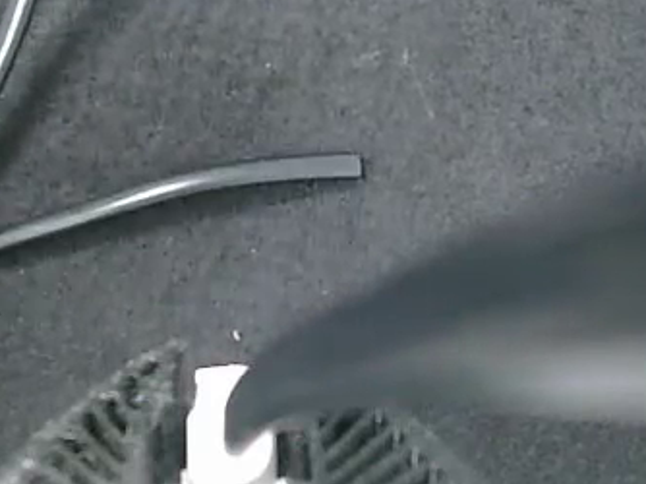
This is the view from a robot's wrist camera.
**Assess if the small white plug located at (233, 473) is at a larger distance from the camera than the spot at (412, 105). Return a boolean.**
false

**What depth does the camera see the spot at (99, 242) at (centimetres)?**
16.7 cm

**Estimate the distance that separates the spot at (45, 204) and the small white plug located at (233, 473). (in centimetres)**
7.5 cm

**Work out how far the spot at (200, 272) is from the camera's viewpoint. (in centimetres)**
16.6 cm

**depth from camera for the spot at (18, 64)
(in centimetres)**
17.1 cm

